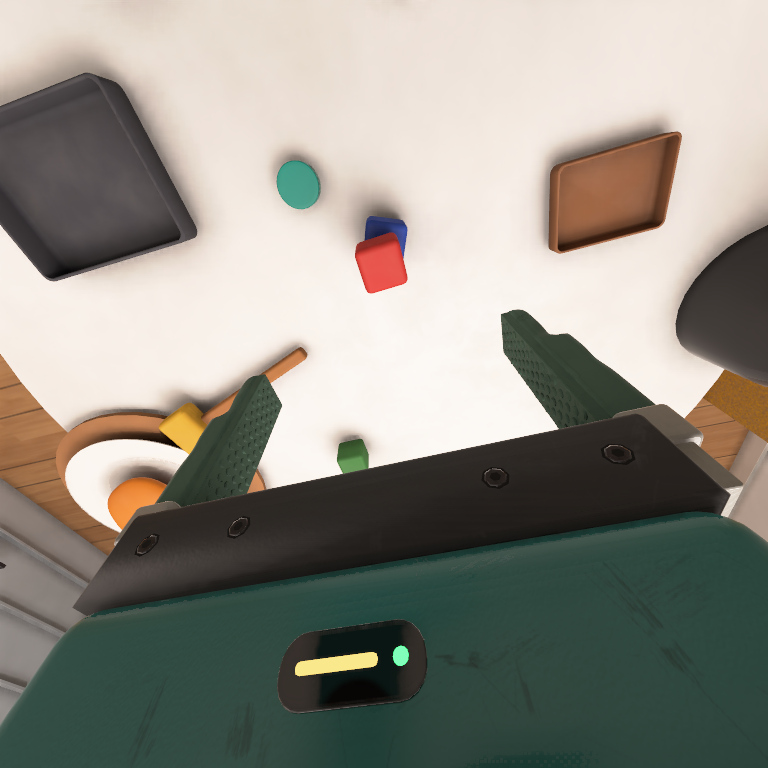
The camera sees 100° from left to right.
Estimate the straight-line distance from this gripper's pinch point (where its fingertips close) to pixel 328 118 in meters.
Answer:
0.314

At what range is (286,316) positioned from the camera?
437mm

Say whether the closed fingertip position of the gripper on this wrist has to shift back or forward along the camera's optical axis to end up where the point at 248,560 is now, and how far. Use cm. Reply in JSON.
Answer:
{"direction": "back", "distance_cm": 9.5}

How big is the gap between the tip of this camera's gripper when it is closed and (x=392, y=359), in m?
0.327

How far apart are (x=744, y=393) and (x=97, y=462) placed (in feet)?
6.564

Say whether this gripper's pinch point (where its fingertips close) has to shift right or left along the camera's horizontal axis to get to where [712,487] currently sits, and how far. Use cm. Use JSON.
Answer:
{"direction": "right", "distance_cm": 4.8}

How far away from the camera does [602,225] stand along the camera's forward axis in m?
0.380

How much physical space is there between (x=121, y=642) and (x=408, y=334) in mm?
428

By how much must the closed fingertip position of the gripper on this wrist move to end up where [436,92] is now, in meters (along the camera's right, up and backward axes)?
(0.052, 0.275, -0.163)

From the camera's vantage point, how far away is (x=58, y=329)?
17.32 inches

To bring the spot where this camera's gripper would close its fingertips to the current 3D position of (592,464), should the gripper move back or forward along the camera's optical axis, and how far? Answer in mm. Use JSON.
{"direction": "back", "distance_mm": 98}

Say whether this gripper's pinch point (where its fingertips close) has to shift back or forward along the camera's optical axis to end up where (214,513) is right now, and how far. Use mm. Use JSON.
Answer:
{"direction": "back", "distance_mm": 84}

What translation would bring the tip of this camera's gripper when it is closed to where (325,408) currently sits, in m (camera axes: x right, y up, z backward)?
(-0.095, -0.050, -0.373)

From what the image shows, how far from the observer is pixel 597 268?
41.2 centimetres

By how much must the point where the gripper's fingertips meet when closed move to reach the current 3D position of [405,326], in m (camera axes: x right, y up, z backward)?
(0.030, 0.070, -0.297)

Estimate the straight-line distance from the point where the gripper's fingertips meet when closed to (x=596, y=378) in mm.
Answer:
87

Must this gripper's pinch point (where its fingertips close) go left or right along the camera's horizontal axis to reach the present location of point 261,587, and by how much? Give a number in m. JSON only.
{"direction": "left", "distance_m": 0.020}

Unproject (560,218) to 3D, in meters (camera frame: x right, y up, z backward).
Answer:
(0.205, 0.192, -0.374)

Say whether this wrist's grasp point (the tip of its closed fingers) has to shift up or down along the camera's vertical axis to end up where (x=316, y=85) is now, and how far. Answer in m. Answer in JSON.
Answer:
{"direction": "up", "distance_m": 0.277}

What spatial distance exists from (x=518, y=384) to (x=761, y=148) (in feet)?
1.173
